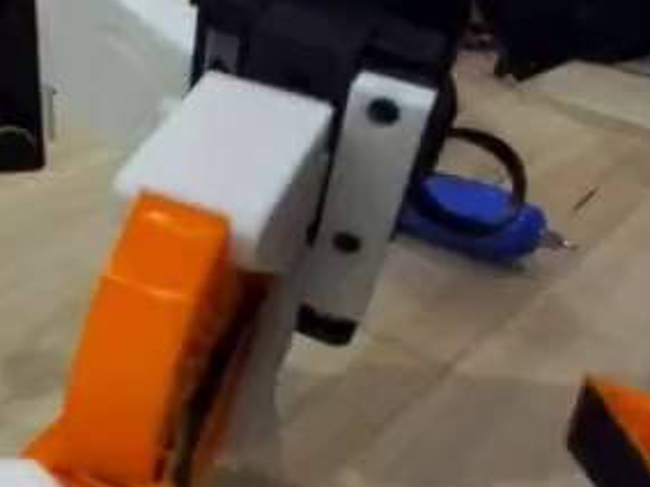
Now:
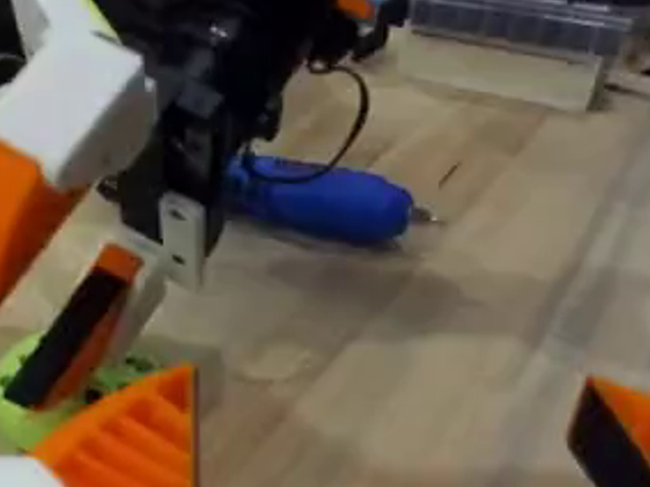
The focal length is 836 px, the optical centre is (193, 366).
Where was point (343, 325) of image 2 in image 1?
[459, 338]
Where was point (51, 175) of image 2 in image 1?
moved
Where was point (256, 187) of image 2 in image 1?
hidden
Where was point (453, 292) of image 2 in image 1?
[575, 322]
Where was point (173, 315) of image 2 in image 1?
hidden
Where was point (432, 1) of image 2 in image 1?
hidden
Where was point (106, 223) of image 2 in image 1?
hidden
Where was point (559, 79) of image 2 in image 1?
out of view
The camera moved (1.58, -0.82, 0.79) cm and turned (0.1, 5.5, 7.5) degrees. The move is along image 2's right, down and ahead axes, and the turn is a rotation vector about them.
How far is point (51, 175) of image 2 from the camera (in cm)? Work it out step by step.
In image 1: it moved, so can't triangulate
Estimated depth: about 26.9 cm
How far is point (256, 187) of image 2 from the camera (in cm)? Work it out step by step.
In image 1: hidden, so can't triangulate
Estimated depth: about 57.3 cm
